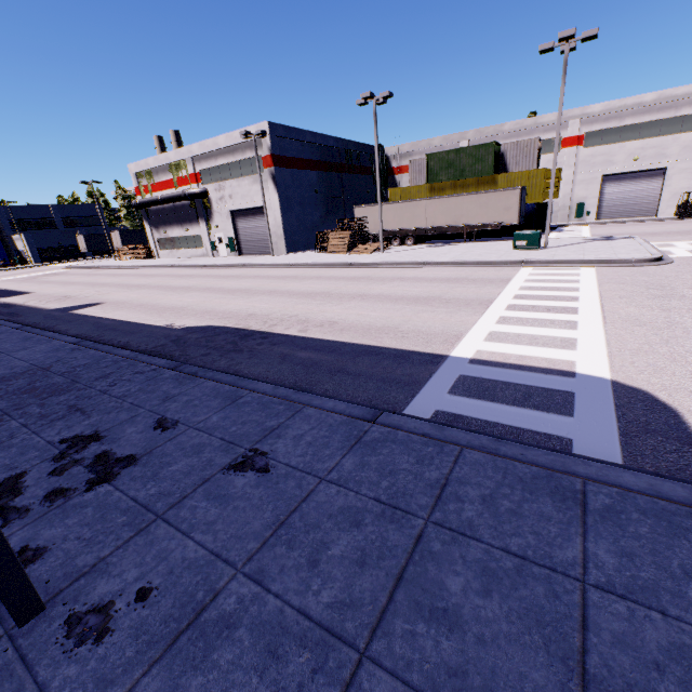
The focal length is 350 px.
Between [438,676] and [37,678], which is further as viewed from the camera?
[37,678]

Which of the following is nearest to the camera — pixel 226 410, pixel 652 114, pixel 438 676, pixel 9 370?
pixel 438 676

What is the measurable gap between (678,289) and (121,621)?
15.2 metres

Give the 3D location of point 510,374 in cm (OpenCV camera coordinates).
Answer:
(312, 54, 654)

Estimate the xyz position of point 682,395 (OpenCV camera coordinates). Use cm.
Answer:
(525, 77, 539)

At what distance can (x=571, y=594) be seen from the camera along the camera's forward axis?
2.60 meters

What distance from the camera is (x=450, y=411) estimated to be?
18.2 feet

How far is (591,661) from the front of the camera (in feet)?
7.28

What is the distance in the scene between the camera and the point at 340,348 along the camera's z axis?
8.66m

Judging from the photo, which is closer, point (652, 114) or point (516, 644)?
point (516, 644)

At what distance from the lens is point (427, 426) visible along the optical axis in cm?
473

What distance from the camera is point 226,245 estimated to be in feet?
122

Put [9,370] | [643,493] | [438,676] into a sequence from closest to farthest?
[438,676] < [643,493] < [9,370]

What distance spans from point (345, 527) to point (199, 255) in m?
42.5

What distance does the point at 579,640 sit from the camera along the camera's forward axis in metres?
2.33

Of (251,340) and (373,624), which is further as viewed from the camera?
(251,340)

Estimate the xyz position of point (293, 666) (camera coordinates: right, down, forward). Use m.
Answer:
(-0.35, 2.16, 2.34)

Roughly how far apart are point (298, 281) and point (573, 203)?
35.4 metres

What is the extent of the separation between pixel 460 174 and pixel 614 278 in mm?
24156

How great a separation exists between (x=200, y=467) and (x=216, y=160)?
3711cm

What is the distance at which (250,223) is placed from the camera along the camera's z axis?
3478cm

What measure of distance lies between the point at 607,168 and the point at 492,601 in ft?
151

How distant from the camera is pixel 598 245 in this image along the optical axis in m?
19.4
